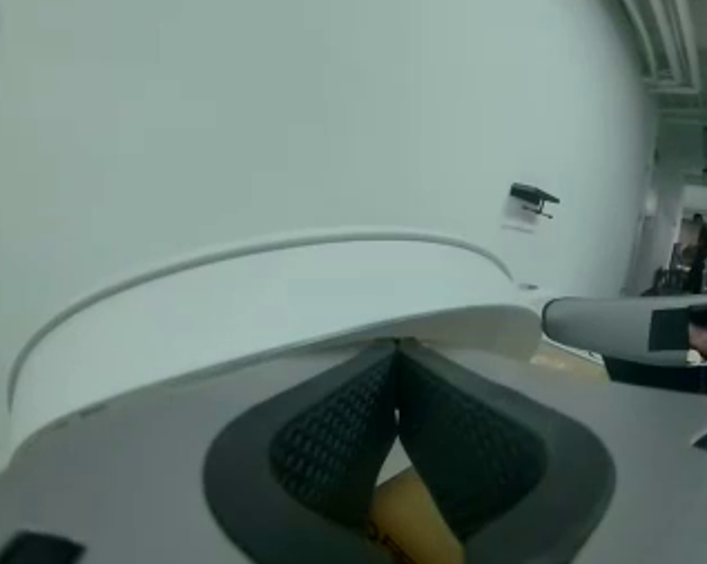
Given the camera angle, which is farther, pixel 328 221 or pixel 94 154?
pixel 328 221

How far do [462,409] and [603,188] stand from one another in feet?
7.866

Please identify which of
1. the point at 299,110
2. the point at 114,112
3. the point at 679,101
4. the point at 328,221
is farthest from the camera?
the point at 679,101

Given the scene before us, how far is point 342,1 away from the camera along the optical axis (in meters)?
0.588

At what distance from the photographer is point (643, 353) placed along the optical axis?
0.431ft

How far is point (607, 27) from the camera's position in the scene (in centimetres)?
134.3

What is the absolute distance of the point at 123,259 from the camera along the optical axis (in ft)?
1.939

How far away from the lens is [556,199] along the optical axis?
49.64 inches

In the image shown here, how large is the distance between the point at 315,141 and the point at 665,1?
242.1 cm

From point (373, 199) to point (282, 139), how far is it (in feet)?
0.943

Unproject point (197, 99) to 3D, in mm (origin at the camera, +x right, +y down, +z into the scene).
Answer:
(-303, -322, 543)

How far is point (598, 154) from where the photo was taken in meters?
1.624

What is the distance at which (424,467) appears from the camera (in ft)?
0.348

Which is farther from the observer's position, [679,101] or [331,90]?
[679,101]

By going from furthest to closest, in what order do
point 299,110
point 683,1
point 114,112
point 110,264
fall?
point 683,1, point 299,110, point 110,264, point 114,112

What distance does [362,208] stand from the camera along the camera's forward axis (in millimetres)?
834

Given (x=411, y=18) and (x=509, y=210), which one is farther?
(x=509, y=210)

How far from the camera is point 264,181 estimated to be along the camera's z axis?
677mm

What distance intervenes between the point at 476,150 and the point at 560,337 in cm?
99.0

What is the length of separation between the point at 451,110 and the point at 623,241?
8.441ft

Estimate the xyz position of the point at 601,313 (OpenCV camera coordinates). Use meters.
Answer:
(0.120, 0.022, 0.147)

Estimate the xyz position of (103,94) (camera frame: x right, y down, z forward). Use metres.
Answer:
(-0.446, -0.288, 0.458)

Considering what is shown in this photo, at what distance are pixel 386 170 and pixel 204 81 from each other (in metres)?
0.488
